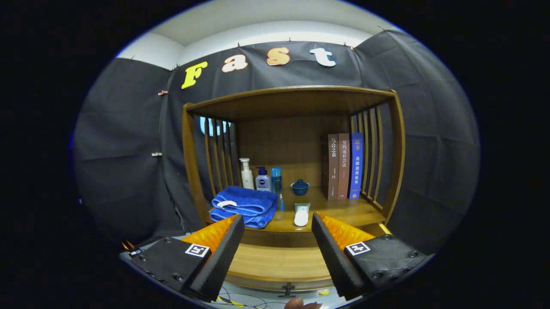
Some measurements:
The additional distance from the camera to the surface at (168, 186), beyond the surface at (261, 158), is 0.306 m.
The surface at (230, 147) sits 0.556 m from the camera.
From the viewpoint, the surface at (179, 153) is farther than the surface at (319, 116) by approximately 0.415 m.
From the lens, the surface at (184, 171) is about 1.016 m away.
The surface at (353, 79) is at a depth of 0.826 m.
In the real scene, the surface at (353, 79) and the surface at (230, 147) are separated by 1.080 m, point to point.
